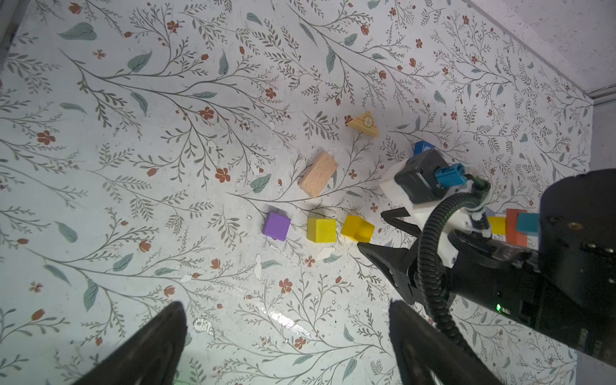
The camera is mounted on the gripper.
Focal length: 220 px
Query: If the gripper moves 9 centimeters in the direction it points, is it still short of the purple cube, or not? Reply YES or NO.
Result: YES
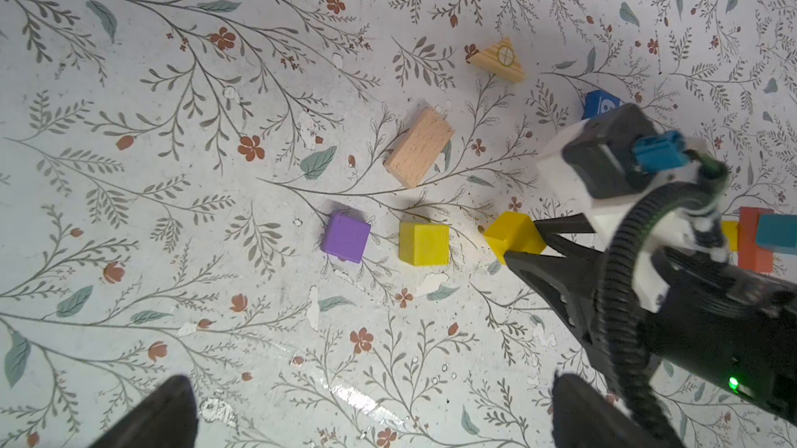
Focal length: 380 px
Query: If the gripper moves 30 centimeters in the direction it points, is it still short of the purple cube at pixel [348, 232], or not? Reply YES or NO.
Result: NO
